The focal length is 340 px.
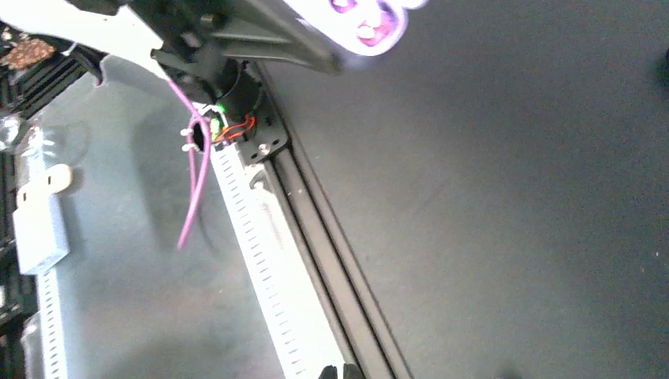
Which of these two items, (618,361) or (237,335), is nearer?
(618,361)

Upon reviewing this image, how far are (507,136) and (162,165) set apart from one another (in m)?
0.475

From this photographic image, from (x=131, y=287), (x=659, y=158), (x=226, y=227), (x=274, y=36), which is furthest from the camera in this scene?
(x=131, y=287)

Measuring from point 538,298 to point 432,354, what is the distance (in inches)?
4.46

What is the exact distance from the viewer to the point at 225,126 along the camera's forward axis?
0.463m

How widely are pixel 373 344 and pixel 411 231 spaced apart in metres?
0.125

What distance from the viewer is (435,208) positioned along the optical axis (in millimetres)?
368

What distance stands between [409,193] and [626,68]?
0.802 ft

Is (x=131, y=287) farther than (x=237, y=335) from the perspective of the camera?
Yes

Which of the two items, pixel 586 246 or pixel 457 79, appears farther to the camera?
pixel 457 79

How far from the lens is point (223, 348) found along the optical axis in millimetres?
413

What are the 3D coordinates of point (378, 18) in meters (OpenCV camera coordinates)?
(0.018, -0.065, 0.129)

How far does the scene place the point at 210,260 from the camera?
451 mm

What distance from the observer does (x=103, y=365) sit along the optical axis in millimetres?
470

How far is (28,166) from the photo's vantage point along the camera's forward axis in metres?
0.647

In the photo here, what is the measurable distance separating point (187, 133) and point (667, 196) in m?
0.565

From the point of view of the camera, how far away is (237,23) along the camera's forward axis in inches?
6.32

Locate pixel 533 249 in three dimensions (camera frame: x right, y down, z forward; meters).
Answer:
(0.195, 0.056, 0.326)

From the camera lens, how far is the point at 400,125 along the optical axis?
1.329ft

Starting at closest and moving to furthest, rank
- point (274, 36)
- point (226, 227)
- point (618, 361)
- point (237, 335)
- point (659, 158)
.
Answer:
point (274, 36) < point (618, 361) < point (659, 158) < point (237, 335) < point (226, 227)

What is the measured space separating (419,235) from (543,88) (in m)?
0.204

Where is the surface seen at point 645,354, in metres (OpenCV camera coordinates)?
(0.260, 0.135, 0.280)

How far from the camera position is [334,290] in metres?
0.383
